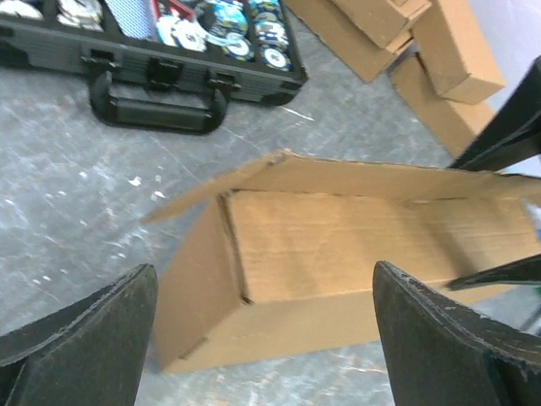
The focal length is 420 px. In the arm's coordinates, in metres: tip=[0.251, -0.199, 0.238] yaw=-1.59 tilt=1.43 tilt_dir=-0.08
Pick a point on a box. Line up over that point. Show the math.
Box: at (306, 217)
Spot straight below the gripper: (152, 379)
Error right in the image ~ 0.042 m
Error up in the image ~ 0.056 m
Image right, in the arm's axes = (cos(yaw), sin(yaw)) = (cos(-1.59), sin(-1.59)) = (-0.019, -1.000)
Image up, in the arm's axes = (-sin(yaw), cos(yaw)) = (1.000, -0.019)
Move = error right * image right + error up * image up = 0.042 * (-0.019, -1.000) + 0.056 * (1.000, -0.019) = (0.055, -0.043) m
New position = tip + move = (0.251, -0.199) + (0.055, -0.043) = (0.306, -0.242) m
Distance to move = sqrt(0.055**2 + (-0.043)**2) = 0.070 m
Lined up before the move (within 0.02 m)? 0.070 >= 0.02, so no
